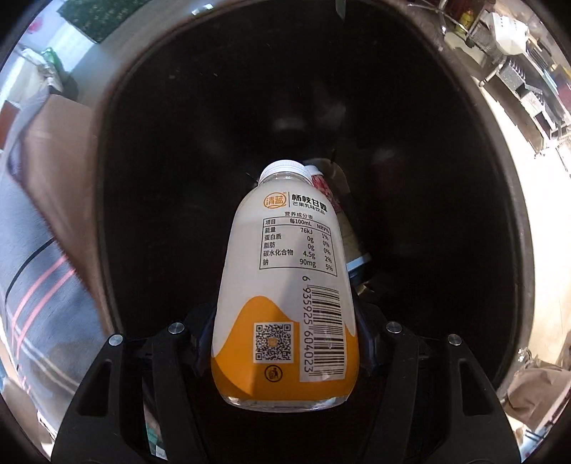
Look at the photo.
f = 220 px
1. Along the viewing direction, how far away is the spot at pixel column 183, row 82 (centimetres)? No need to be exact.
13 centimetres, roughly.
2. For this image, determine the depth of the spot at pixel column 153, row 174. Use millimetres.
Approximately 156 millimetres.
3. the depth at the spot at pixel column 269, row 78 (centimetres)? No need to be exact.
Roughly 15 centimetres from the viewpoint.
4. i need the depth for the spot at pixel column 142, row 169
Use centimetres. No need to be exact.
14 centimetres or so.
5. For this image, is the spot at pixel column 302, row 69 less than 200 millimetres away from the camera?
yes
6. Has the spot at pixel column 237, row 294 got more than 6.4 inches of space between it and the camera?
no
